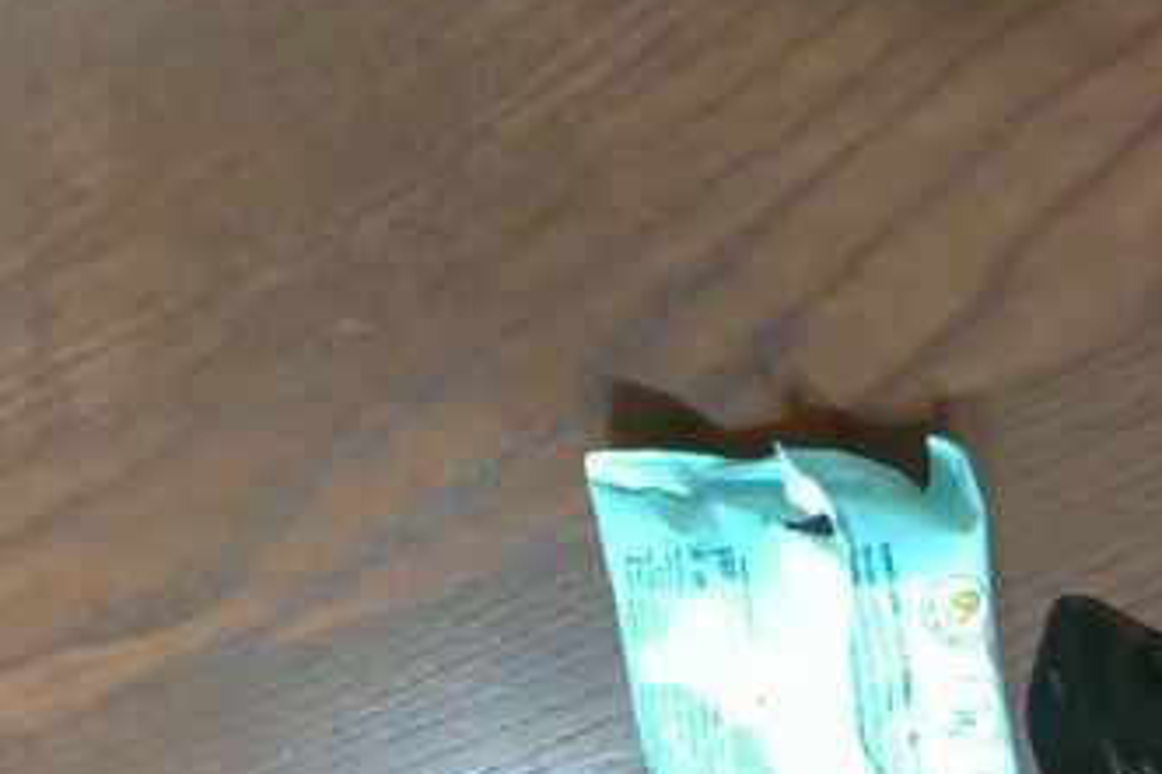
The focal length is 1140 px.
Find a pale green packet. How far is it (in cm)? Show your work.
Position in the image: (799, 572)
Edges: (639, 718), (996, 668)
Size in the image = sqrt((996 - 639)**2 + (718 - 668)**2) = 360 px
True size ~ 6.8 cm
Distance = focal length * true size / size in the image = 1140 * 6.8 / 360 = 21.5 cm
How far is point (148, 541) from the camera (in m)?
0.285
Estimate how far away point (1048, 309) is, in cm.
23.2
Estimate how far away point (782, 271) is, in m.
0.246
